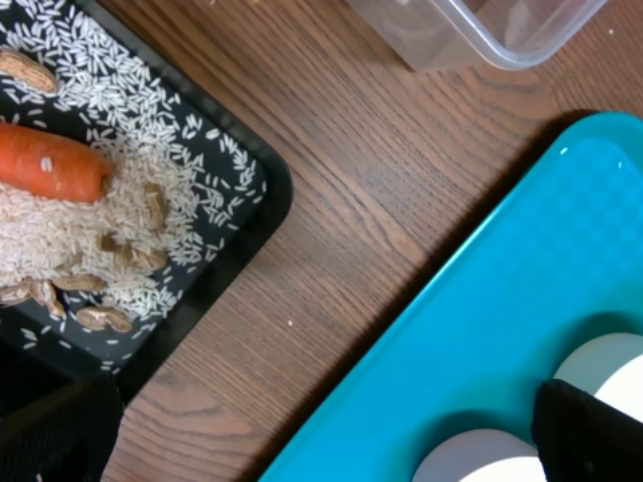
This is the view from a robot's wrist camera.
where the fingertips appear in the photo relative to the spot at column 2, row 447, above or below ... Above.
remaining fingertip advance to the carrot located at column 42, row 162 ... 12.1 cm.
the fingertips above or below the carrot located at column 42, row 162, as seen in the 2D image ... Below.
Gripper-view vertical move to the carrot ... Up.
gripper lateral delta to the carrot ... 13.0 cm left.
